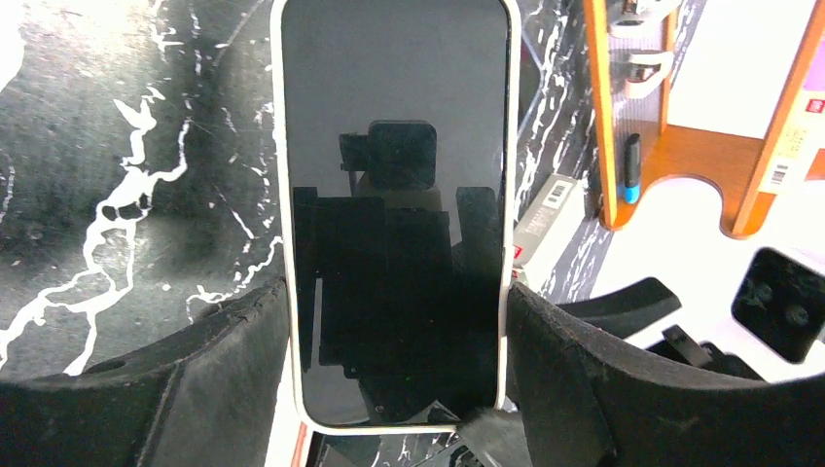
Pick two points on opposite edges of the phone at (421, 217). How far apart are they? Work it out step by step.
True size ≈ 7.2 cm
Edge pixels: (281, 217), (513, 217)
Size in pixels = 513 - 281 = 232 px
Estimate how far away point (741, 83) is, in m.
0.64
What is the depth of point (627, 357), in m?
0.08
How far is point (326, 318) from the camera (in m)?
0.14
